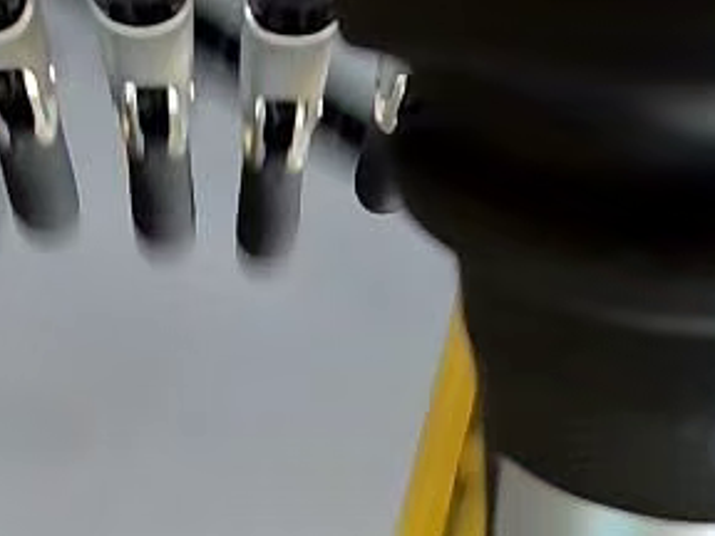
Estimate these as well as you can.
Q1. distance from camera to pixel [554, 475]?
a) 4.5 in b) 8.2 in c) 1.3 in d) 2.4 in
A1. a) 4.5 in

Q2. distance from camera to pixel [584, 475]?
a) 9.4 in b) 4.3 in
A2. b) 4.3 in

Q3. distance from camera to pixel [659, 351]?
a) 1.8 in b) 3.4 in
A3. b) 3.4 in

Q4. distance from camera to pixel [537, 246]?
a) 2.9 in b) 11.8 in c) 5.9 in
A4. a) 2.9 in

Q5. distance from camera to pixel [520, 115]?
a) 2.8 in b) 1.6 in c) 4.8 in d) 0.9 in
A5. a) 2.8 in

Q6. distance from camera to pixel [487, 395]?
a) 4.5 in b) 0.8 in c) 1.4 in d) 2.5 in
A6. a) 4.5 in

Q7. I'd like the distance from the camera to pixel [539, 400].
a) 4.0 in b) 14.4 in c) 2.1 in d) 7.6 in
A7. a) 4.0 in

